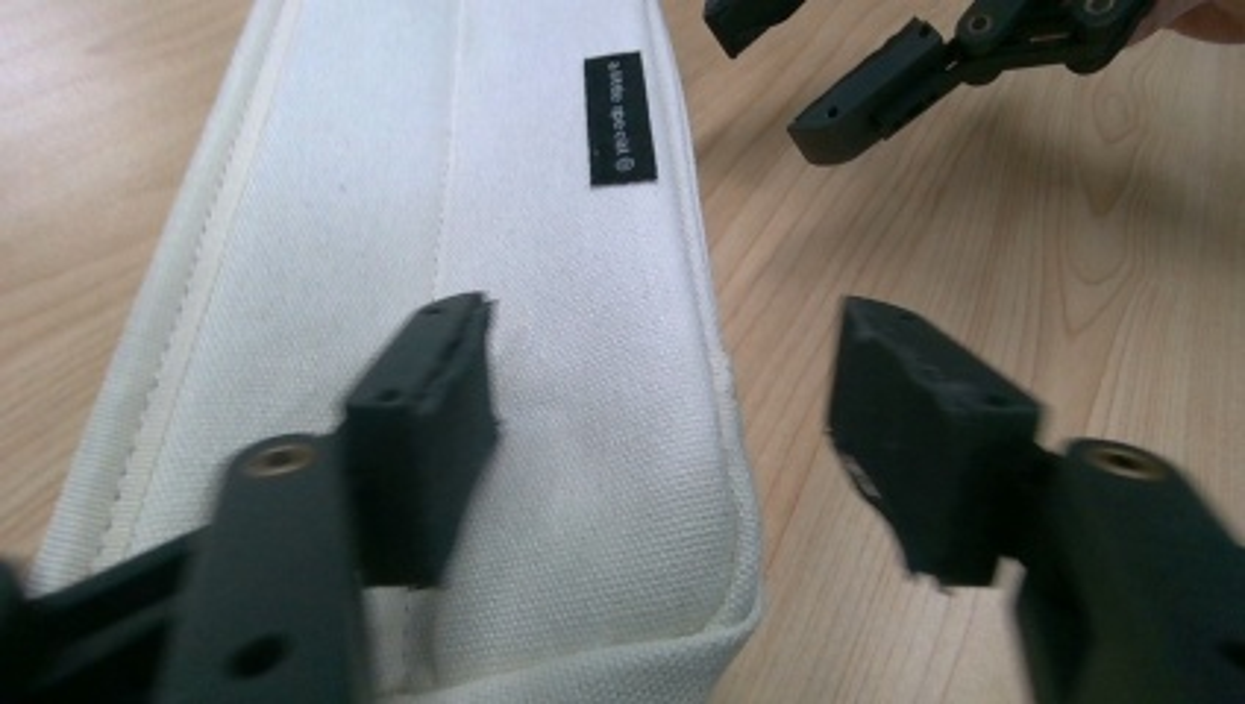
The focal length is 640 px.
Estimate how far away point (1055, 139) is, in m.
0.266
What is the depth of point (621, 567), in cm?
9.3
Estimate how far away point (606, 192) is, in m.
0.154
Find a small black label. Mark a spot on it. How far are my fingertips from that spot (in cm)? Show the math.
Where the fingertips would meet: at (679, 363), depth ≈ 11.2 cm
Small black label: at (621, 130), depth ≈ 16.6 cm
Ahead = object depth − fingertip depth = 16.6 − 11.2 = 5.4 cm
Right of the fingertips ≈ -1.0 cm
Down from the fingertips ≈ -6.0 cm
Distance = √(ahead² + right² + down²) = √(5.4² + (-1.0)² + (-6.0)²) = 8.1 cm
